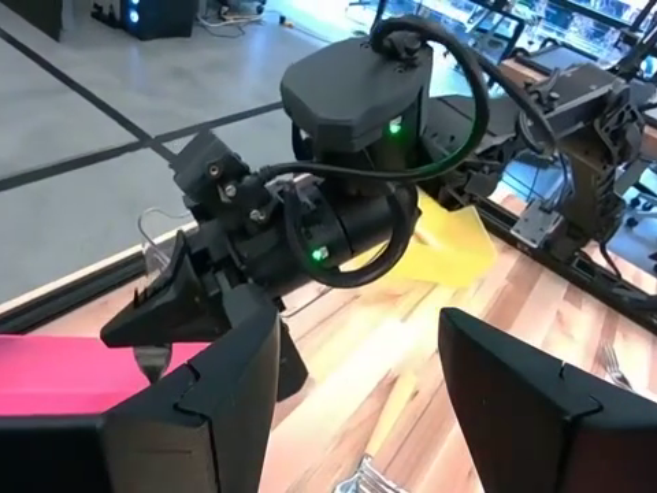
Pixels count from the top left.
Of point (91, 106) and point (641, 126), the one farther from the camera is point (91, 106).
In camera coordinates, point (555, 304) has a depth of 2.2 feet.
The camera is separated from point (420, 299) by 2.0 feet.
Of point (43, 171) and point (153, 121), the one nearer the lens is point (43, 171).
